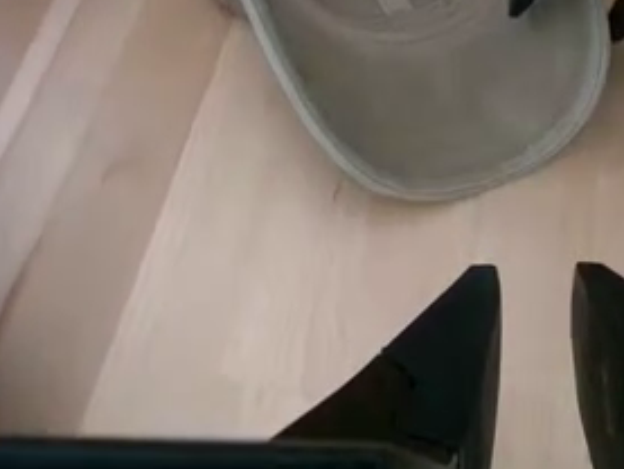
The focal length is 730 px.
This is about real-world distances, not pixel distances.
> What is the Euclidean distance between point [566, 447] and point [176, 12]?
Around 10.8 inches
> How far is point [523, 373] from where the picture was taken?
Around 11.6 inches
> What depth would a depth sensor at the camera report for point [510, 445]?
Around 11.3 inches
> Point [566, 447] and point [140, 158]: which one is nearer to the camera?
Point [566, 447]
